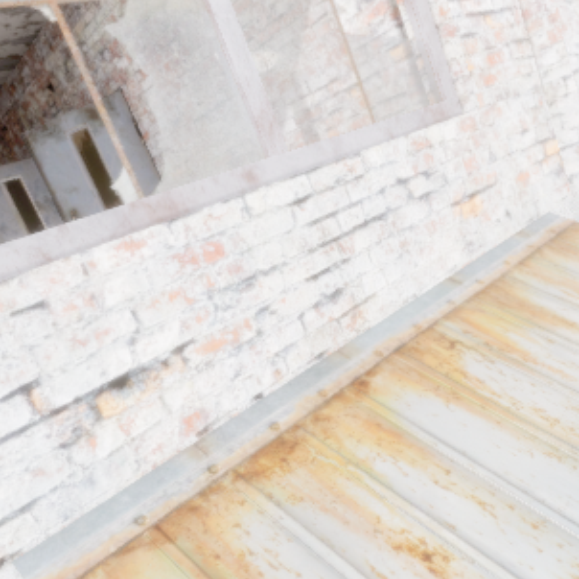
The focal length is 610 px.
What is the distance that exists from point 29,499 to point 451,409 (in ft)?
4.45

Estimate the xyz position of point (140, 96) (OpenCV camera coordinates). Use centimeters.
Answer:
(-139, -185, 635)

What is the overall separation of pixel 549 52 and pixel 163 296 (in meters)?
2.79

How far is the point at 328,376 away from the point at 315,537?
707 mm

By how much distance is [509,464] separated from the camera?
6.27 ft

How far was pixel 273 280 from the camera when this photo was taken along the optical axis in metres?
2.31

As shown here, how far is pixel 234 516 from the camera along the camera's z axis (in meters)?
1.79

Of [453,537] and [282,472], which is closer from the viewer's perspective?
[453,537]

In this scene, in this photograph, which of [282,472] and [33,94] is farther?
[33,94]

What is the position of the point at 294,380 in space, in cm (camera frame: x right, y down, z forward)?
(3, 35, 230)

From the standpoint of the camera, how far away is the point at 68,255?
6.60ft

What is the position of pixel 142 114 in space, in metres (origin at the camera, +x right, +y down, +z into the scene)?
(-1.40, -1.71, 6.45)

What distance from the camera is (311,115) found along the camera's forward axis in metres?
4.72

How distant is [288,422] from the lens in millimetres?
2110

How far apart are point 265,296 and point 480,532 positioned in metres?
1.10

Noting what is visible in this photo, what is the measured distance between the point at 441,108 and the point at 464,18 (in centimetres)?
48

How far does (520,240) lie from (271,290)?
64.1 inches

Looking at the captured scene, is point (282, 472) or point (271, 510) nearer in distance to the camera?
point (271, 510)

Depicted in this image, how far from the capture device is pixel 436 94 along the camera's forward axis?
3.27m

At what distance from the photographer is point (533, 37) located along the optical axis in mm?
3552

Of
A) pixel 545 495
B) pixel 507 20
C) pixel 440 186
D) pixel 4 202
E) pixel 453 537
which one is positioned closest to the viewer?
pixel 453 537

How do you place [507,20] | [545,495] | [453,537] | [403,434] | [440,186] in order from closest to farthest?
[453,537]
[545,495]
[403,434]
[440,186]
[507,20]

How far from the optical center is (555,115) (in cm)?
362
